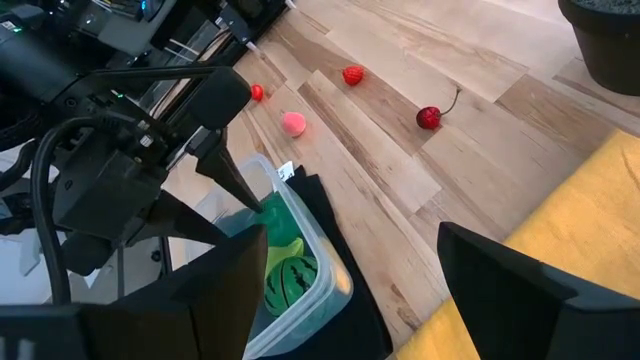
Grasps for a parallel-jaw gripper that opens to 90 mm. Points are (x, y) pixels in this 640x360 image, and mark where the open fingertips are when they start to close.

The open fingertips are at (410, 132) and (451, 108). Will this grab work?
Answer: Yes

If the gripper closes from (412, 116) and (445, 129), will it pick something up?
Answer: Yes

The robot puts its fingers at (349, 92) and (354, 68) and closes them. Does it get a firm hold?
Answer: Yes

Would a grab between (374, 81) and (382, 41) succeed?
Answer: No

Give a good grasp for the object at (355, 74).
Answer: [[354, 98], [356, 60]]

